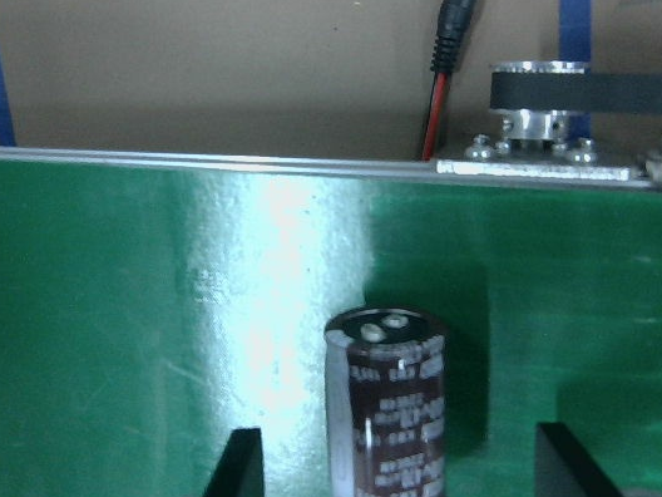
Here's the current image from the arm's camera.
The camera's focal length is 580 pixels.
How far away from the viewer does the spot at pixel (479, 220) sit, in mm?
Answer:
~145 mm
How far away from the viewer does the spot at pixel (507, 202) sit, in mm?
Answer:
~141 mm
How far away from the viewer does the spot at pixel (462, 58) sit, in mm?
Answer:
~199 mm
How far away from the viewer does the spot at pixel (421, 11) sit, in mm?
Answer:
~199 mm
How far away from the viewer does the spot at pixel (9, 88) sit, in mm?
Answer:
~263 mm
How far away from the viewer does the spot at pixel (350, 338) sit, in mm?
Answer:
~138 mm
